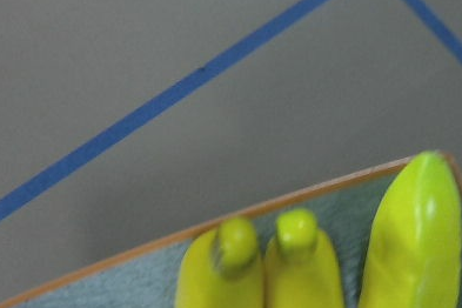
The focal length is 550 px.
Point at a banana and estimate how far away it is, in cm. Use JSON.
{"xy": [413, 266], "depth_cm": 21.9}
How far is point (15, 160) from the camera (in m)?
0.297
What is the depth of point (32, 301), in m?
0.218
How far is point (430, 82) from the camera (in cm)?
33.6
